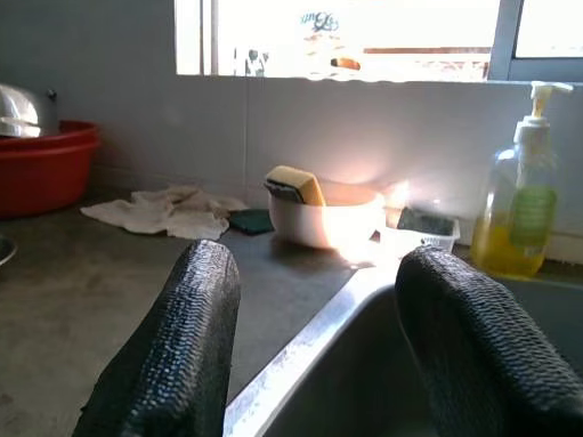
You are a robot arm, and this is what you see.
How far from the camera would you say the surface at (x=45, y=54) is?
32.6 in

Next, the distance between the surface at (x=45, y=54) and the surface at (x=315, y=110).
21.4 in

Along the viewing direction, how far away is the surface at (x=394, y=138)?
22.8 in

Say which is more distant from the camera: the surface at (x=440, y=223) or the surface at (x=181, y=58).
The surface at (x=181, y=58)

What's the as-the-crow-flies distance from the surface at (x=440, y=223) to the surface at (x=353, y=324)?
9.0 in

From where the camera sits, does the surface at (x=353, y=324) lie nearer than the surface at (x=315, y=110)? (Y/N)
Y

Looking at this photo, what's the depth of the surface at (x=537, y=57)?
22.3 in

